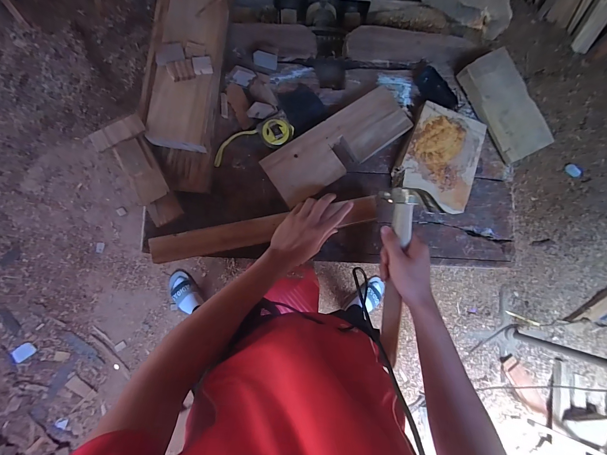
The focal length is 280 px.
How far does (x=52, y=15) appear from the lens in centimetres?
144.8

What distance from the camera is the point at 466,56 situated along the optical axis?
68.4 cm

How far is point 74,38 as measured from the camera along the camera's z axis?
1378 mm

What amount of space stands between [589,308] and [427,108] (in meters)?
1.836

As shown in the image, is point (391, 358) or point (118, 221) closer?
point (391, 358)

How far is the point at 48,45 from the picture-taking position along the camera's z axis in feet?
4.465

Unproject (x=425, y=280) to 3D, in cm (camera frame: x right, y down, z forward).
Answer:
(19.1, 8.4, 43.7)

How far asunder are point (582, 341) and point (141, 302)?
92.49 inches

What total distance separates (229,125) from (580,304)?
213.1 cm

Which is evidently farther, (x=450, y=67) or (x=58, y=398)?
(x=58, y=398)

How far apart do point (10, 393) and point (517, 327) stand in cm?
242.4

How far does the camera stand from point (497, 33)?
0.720m

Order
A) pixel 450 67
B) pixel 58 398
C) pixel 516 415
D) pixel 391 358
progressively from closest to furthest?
1. pixel 391 358
2. pixel 450 67
3. pixel 58 398
4. pixel 516 415

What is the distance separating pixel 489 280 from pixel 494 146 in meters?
1.149

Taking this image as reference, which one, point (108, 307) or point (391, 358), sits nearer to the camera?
point (391, 358)

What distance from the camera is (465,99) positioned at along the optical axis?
671 millimetres

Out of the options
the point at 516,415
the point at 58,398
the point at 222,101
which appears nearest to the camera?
the point at 222,101

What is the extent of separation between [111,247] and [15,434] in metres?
0.888

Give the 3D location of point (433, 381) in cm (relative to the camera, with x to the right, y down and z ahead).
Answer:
(19.4, 22.9, 41.4)

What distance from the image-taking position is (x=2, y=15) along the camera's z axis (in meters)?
1.333

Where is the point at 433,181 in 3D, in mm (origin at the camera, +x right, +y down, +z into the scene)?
(276, -99, 591)

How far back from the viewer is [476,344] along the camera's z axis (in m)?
1.478

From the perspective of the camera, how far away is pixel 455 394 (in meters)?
0.392
